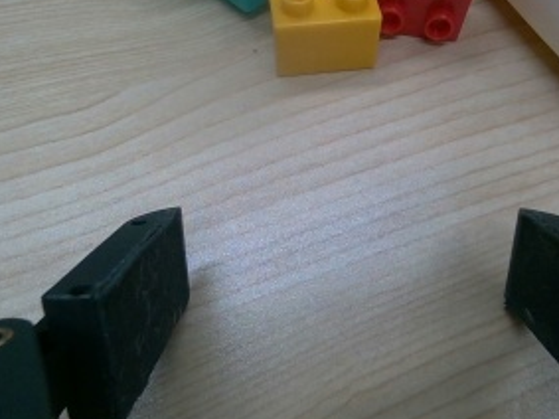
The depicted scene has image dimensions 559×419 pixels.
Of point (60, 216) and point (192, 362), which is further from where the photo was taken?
point (60, 216)

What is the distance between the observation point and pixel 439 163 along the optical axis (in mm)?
119

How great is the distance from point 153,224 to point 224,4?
4.23 inches

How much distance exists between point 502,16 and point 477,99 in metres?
0.043

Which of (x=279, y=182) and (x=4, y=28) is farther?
(x=4, y=28)

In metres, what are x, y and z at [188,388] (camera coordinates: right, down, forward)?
(-0.020, 0.039, 0.094)

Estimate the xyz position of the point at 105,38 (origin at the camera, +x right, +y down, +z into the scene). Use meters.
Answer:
(-0.059, -0.058, 0.150)

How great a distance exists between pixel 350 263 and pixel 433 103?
60mm

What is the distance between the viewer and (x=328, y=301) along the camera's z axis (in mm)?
101

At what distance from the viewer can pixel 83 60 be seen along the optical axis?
145mm

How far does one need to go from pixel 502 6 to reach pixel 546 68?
32 millimetres

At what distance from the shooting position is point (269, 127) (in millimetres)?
128

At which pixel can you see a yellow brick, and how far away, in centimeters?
[322,16], 12.2 centimeters

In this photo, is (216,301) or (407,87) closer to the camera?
(216,301)

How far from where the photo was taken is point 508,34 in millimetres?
143

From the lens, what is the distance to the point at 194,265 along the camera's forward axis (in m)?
0.108

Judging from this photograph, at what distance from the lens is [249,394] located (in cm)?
9.3

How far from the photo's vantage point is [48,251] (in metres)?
0.112

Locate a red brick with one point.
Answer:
(425, 2)
